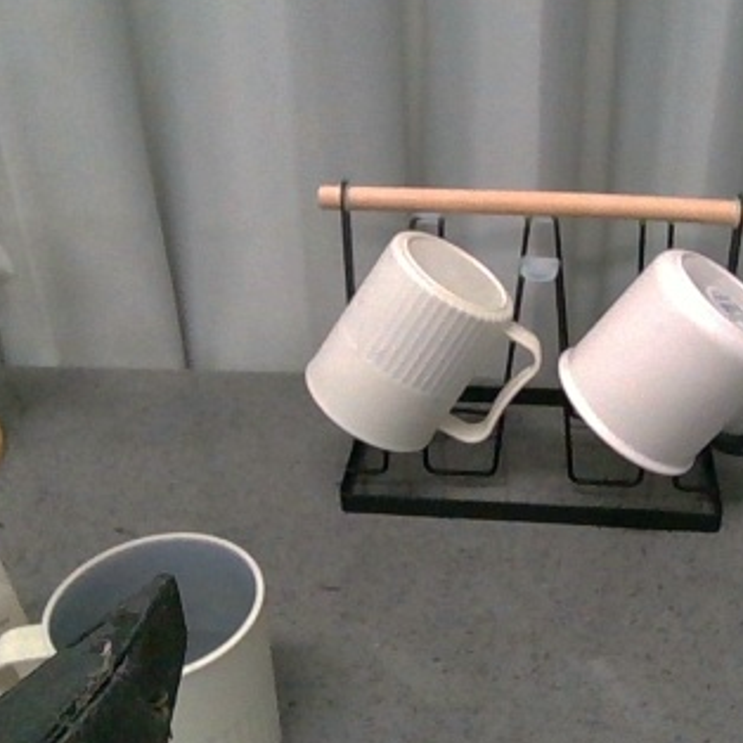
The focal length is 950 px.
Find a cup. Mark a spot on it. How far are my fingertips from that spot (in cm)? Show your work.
Where the fingertips would meet: pixel (548, 601), depth ~ 10.0 cm
Cup: pixel (429, 313), depth ~ 47.6 cm
Forward = object depth - fingertip depth = 47.6 - 10.0 = 37.6 cm
Right of the fingertips ~ -3.1 cm
Down from the fingertips ~ -6.1 cm
Total distance = sqrt(forward**2 + right**2 + down**2) = sqrt(37.6**2 + (-3.1)**2 + (-6.1)**2) = 38.2 cm
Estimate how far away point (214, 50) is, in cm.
60.0
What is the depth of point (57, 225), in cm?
64.4
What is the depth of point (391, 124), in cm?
62.6
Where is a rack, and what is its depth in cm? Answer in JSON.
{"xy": [507, 479], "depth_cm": 59.1}
